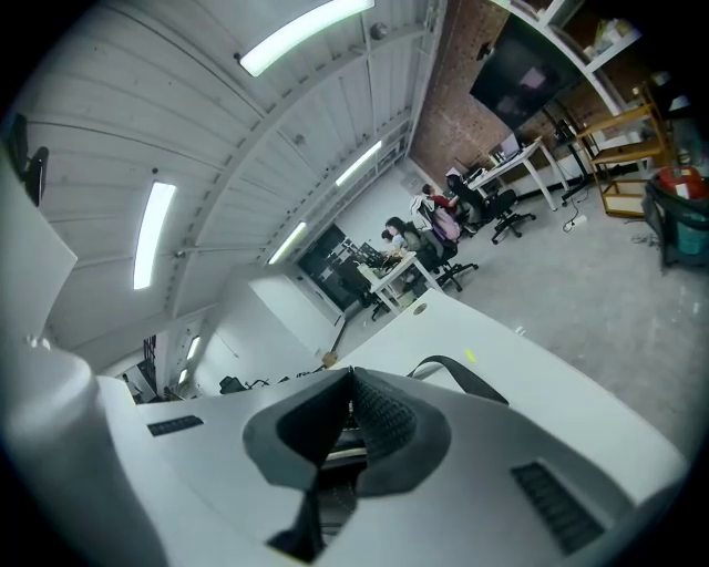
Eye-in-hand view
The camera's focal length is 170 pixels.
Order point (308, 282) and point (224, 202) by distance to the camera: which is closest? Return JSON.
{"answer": "point (224, 202)"}
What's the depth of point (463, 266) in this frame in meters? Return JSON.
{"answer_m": 2.01}
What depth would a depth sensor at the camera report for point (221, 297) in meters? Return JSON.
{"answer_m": 3.17}
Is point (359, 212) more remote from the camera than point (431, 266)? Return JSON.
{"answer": true}
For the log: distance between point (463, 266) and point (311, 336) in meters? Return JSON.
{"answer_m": 3.11}
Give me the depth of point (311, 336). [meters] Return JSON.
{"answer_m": 3.49}
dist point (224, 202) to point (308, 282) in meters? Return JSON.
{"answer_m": 3.33}
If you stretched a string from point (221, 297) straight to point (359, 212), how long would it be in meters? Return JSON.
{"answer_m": 4.05}
